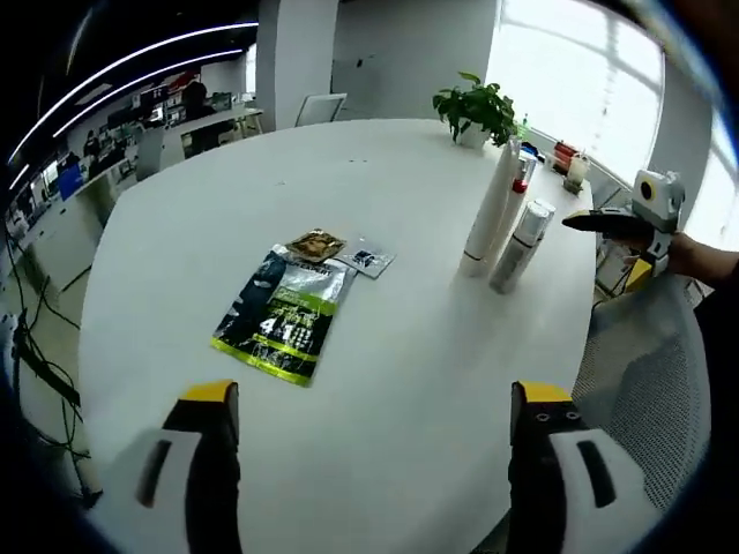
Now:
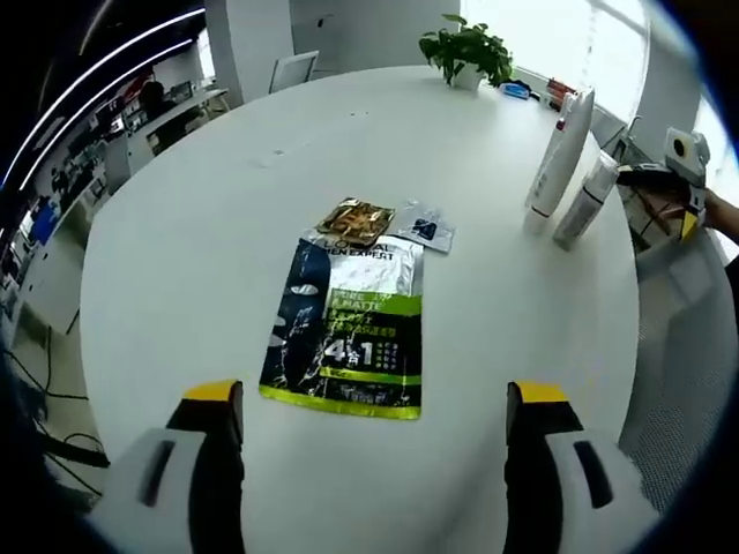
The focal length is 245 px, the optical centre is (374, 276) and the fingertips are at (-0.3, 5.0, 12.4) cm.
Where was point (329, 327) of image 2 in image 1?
[268, 310]
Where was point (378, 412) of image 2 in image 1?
[281, 374]
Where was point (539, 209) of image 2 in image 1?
[470, 252]
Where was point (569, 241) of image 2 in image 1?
[502, 285]
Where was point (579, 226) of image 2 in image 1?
[508, 270]
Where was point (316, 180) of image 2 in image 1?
[300, 211]
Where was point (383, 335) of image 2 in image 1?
[303, 323]
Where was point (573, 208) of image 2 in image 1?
[504, 253]
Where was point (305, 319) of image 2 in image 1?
[256, 302]
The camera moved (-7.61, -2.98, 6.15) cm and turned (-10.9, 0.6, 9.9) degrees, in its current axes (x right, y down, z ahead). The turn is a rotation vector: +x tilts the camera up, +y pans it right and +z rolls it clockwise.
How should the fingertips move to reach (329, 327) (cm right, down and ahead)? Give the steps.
Same point in image 1: (268, 310)
Lens distortion: too large to triangulate
Depth ≈ 18.2 cm
Right of the camera ≈ -3.5 cm
Down from the camera ≈ 4.0 cm
Offset = (right, down, depth) - fingertips = (-3.5, 4.0, 18.2) - (-0.3, 5.0, 12.4) = (-3.2, -1.0, 5.8) cm
Is that point where the fingertips would close? no
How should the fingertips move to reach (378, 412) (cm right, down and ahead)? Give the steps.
Same point in image 1: (281, 374)
Lens distortion: too large to triangulate
Depth ≈ 15.0 cm
Right of the camera ≈ 0.2 cm
Down from the camera ≈ 9.4 cm
Offset = (right, down, depth) - fingertips = (0.2, 9.4, 15.0) - (-0.3, 5.0, 12.4) = (0.5, 4.4, 2.6) cm
Is that point where the fingertips would close? no
